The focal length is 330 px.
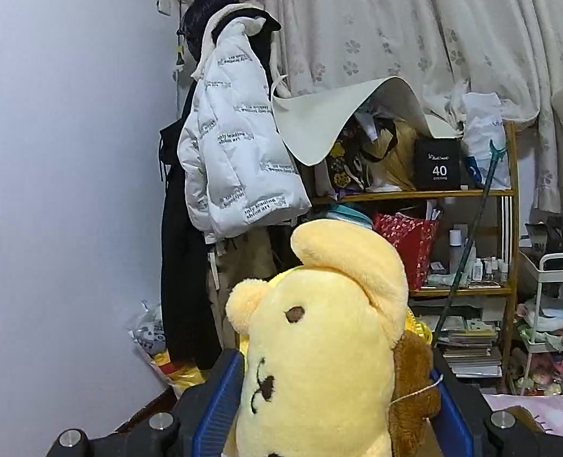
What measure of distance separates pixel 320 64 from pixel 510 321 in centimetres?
120.5

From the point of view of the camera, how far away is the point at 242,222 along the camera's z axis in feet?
2.666

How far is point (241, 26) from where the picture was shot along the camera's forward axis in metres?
0.990

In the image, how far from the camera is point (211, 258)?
1.044 meters

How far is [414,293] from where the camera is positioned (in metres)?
1.008

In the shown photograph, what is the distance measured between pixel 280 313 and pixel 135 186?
1221 millimetres

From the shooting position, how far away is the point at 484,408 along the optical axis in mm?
68

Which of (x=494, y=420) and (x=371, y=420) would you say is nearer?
(x=494, y=420)

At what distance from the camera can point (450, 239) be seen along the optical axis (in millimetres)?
1022

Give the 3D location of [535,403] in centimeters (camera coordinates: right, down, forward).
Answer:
(41.0, 28.1, 37.3)

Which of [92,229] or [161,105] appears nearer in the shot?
[92,229]

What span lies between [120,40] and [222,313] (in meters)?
1.150

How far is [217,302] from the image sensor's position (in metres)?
1.077

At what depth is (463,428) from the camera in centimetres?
6.3

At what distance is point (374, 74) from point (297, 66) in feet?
1.032

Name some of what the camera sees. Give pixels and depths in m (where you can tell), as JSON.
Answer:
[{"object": "white jacket", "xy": [234, 154], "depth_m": 0.829}, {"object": "cluttered wooden shelf", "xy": [445, 240]}, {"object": "yellow dog plush", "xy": [320, 376], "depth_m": 0.086}, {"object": "white trolley", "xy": [558, 316], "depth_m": 0.737}]

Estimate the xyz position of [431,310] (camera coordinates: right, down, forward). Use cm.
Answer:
(51.2, 27.5, 103.8)

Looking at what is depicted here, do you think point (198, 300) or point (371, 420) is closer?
point (371, 420)
